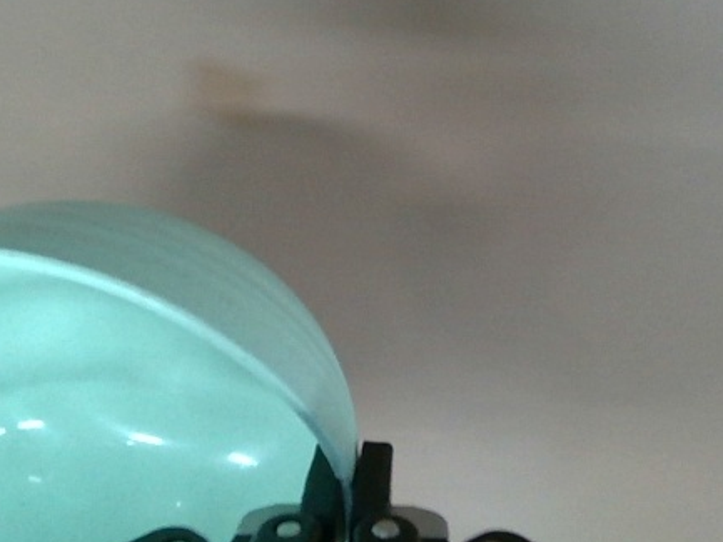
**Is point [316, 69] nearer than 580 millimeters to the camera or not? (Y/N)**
Y

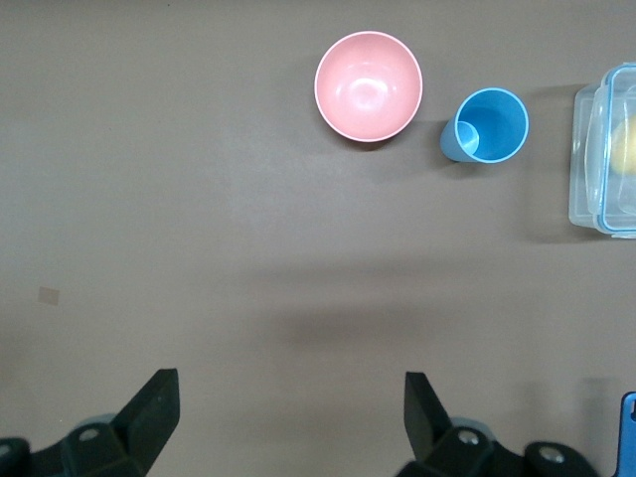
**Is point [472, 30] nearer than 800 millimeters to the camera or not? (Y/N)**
Y

